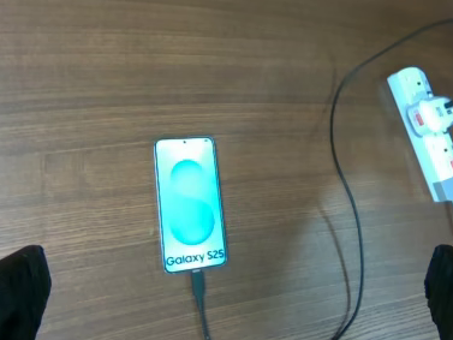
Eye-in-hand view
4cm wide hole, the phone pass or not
No
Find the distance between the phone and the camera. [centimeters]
42.7cm
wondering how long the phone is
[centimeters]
14.4cm
